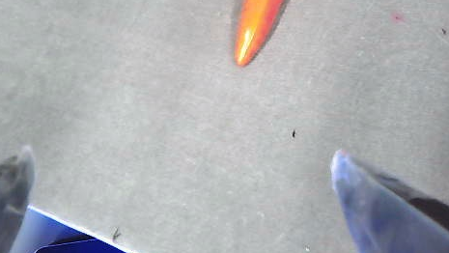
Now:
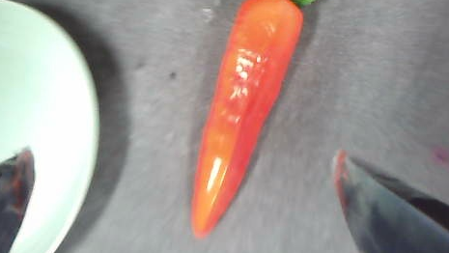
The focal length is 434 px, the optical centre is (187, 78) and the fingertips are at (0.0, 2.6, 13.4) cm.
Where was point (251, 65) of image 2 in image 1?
out of view
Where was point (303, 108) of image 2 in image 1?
out of view
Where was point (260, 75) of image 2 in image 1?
out of view
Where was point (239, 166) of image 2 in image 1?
[266, 25]
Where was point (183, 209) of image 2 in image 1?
[228, 54]
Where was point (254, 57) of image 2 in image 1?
out of view
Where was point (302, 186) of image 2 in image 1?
[307, 38]
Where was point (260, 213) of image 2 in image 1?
[278, 55]
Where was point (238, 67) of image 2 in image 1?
out of view
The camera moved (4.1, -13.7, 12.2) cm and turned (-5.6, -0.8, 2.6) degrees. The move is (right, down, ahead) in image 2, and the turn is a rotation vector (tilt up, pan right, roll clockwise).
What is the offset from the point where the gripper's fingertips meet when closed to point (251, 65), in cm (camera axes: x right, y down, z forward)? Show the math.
Match in image 1: out of view, so can't triangulate
Depth ≈ 24.0 cm
Right of the camera = (x - centre x) · depth / focal length = (251 - 187) · 24.0 / 434 = 3.5 cm
Down from the camera = (y - centre y) · depth / focal length = (65 - 78) · 24.0 / 434 = -0.7 cm
Offset = (right, down, depth) - fingertips = (3.5, -0.7, 24.0) - (0.0, 2.6, 13.4) = (3.5, -3.3, 10.6) cm
Between the fingers? no
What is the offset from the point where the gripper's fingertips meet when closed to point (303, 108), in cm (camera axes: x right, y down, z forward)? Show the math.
Match in image 1: out of view, so can't triangulate
Depth ≈ 25.9 cm
Right of the camera = (x - centre x) · depth / focal length = (303 - 187) · 25.9 / 434 = 6.9 cm
Down from the camera = (y - centre y) · depth / focal length = (108 - 78) · 25.9 / 434 = 1.8 cm
Offset = (right, down, depth) - fingertips = (6.9, 1.8, 25.9) - (0.0, 2.6, 13.4) = (6.9, -0.8, 12.5) cm
Between the fingers? no
